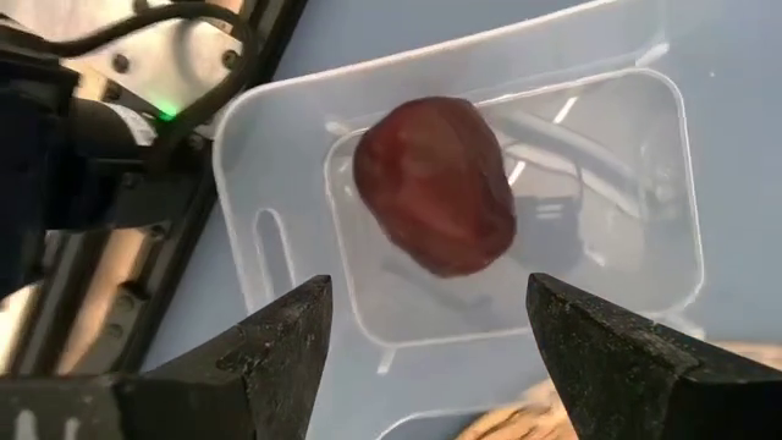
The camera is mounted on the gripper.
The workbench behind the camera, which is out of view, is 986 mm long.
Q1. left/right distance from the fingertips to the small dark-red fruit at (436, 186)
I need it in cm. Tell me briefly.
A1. Close to 0.4 centimetres to the right.

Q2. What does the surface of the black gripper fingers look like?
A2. It looks rough and speckled with small pale flecks.

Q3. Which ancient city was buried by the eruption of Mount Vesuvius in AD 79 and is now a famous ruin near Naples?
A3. Pompeii was buried by that eruption.

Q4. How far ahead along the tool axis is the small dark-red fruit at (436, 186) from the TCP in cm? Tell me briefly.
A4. Still 3.6 centimetres.

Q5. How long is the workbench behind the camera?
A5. 986 mm

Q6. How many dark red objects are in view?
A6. There is one dark red object.

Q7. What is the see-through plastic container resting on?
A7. It is resting on a blue-grey surface.

